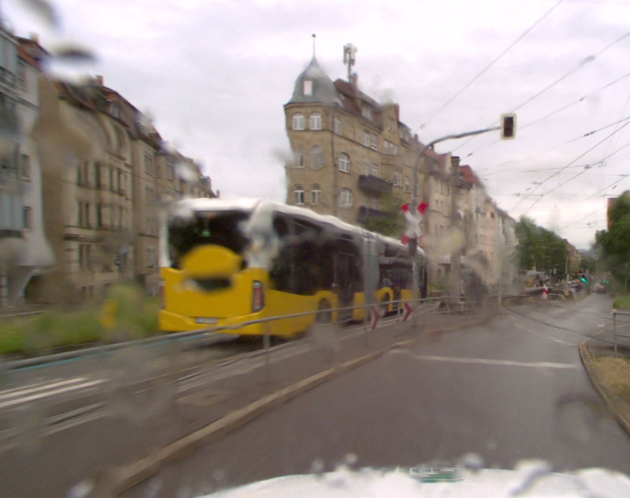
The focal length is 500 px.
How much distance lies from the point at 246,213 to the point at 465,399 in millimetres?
6415

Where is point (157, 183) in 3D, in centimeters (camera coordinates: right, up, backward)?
(-1664, 700, -6126)

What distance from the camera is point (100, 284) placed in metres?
45.4

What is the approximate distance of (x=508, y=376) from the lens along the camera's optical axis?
7.71 meters

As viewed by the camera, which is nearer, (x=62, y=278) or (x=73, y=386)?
(x=73, y=386)

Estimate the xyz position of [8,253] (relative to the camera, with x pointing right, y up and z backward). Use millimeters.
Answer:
(-17300, -430, -33598)

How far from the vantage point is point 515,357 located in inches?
377

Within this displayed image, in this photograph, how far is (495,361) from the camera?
912 cm

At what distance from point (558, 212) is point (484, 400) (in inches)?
1228

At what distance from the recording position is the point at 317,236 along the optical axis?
16.3 metres

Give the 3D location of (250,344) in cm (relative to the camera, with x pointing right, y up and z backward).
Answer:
(-142, -232, -1248)

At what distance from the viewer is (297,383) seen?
279 inches

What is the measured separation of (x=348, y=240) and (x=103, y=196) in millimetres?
34723

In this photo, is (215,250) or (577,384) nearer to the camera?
(577,384)

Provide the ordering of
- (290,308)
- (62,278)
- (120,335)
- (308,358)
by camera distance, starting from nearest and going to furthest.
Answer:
(308,358), (290,308), (120,335), (62,278)

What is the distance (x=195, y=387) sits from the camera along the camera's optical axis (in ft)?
23.0

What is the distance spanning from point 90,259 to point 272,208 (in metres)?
36.6

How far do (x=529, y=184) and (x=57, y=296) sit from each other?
34.4 meters

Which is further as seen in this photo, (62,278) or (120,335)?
(62,278)

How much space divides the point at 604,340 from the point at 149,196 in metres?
53.7

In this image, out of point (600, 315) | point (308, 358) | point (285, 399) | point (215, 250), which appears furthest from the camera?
point (600, 315)

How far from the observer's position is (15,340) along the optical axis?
11.5 m

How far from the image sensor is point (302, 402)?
6660 mm
